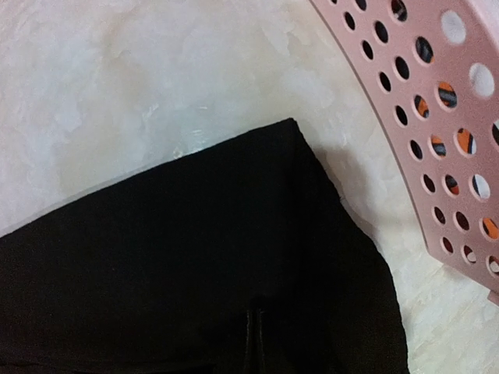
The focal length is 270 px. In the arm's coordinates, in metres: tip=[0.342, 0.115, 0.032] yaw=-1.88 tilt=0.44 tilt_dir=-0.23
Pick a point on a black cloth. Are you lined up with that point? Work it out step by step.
Black cloth: pixel (222, 261)
Where the gripper would land: (255, 301)
Gap right in the picture ≈ -0.015 m
Gap up in the picture ≈ 0.019 m
Picture right, in the arm's axes = (cos(yaw), sin(yaw)) = (cos(-1.88), sin(-1.88)) = (-0.304, -0.953)
Picture up, in the arm's axes = (-sin(yaw), cos(yaw)) = (0.953, -0.304)
Move = gap right * picture right + gap up * picture up = -0.015 * (-0.304, -0.953) + 0.019 * (0.953, -0.304) = (0.023, 0.009) m
Goal = tip + move = (0.342, 0.115) + (0.023, 0.009) = (0.365, 0.124) m
Distance to move = sqrt(0.023^2 + 0.009^2) = 0.025 m
Lined up (within 0.02 m)? 0.025 >= 0.02, so no
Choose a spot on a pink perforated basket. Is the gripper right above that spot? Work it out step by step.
Pink perforated basket: pixel (454, 210)
Where the gripper would land: (255, 301)
Gap right in the picture ≈ 0.075 m
Gap up in the picture ≈ 0.042 m
Picture right, in the arm's axes = (cos(yaw), sin(yaw)) = (cos(-1.88), sin(-1.88)) = (-0.304, -0.953)
Picture up, in the arm's axes = (-sin(yaw), cos(yaw)) = (0.953, -0.304)
Move = gap right * picture right + gap up * picture up = 0.075 * (-0.304, -0.953) + 0.042 * (0.953, -0.304) = (0.017, -0.084) m
Goal = tip + move = (0.342, 0.115) + (0.017, -0.084) = (0.359, 0.031) m
Distance to move = sqrt(0.017^2 + (-0.084)^2) = 0.086 m
Lined up (within 0.02 m)? 0.086 >= 0.02, so no
